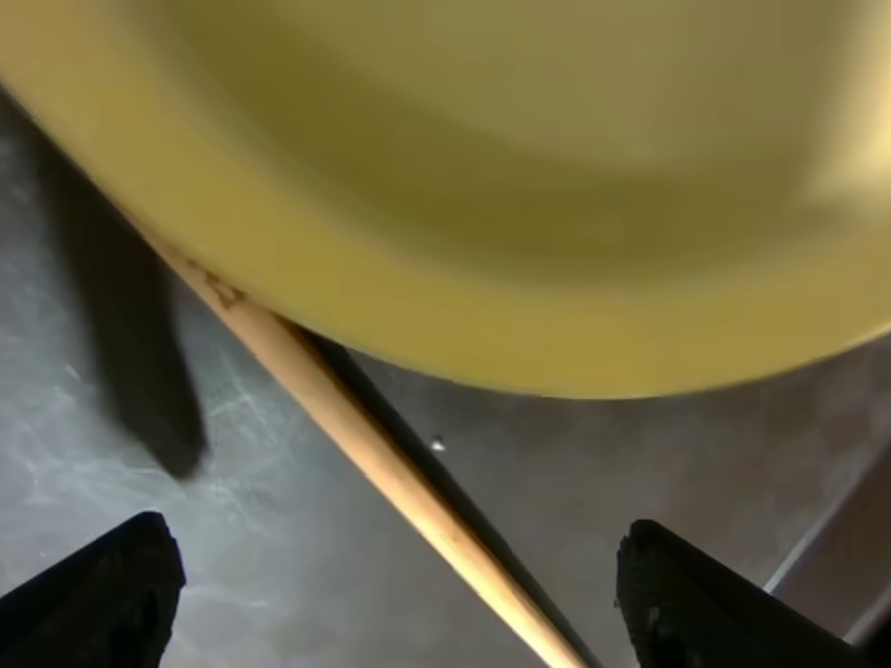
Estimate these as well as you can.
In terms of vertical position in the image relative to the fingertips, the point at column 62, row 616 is further down.
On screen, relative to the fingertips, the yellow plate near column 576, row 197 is higher.
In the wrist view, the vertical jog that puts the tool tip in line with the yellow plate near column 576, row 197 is 50mm up.
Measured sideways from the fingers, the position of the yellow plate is 29mm right.
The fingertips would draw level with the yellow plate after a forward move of 23mm.
